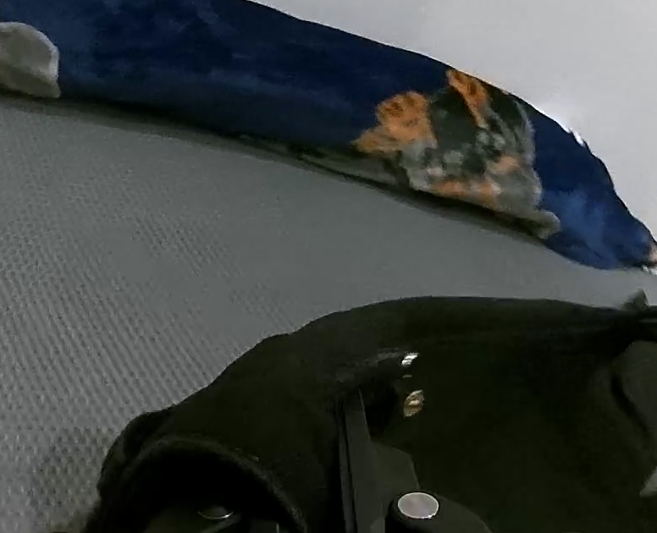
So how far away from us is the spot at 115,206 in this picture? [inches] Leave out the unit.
13.5
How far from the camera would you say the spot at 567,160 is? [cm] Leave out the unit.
53.3
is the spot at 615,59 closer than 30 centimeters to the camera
no
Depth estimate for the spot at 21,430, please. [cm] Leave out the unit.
20.4
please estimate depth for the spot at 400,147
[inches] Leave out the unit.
18.1
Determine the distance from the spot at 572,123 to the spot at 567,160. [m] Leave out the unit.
0.091
